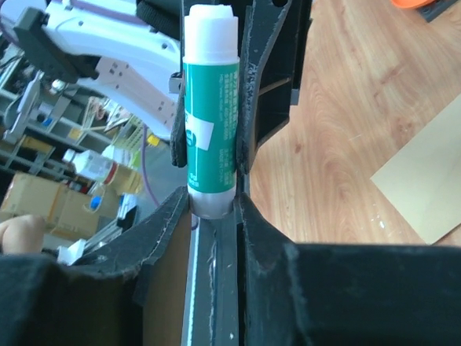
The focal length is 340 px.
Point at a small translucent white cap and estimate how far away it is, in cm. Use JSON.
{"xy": [211, 23], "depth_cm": 10.2}
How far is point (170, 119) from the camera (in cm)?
56.8
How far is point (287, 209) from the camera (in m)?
0.51
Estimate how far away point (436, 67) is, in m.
0.41
